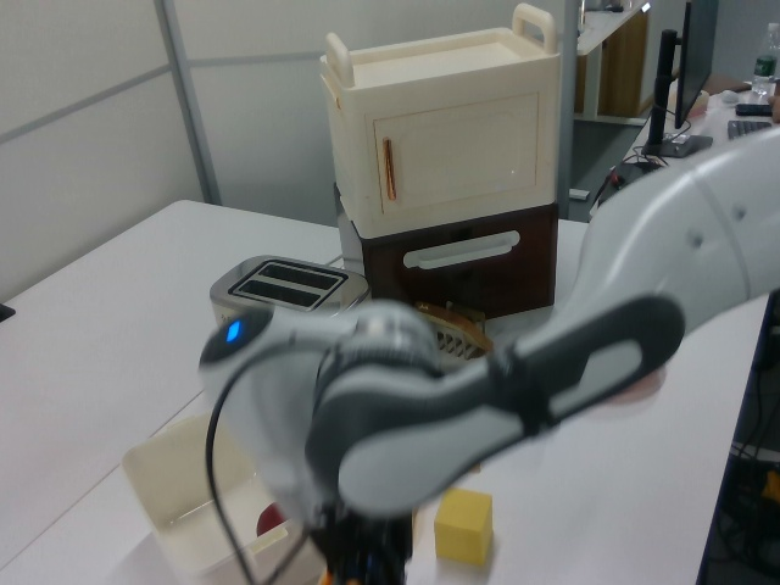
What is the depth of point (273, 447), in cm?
55.5
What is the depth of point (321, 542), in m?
0.624
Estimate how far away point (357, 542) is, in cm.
62.3
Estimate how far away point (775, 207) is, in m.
0.465
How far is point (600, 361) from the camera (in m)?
0.458
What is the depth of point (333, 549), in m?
0.624
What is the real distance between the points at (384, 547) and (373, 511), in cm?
21.9
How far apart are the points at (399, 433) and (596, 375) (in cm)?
12.8
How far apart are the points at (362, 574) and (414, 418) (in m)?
0.270
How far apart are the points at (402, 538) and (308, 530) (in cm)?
12.1
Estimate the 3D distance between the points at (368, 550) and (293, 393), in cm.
17.8
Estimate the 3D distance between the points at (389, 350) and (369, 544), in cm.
20.9
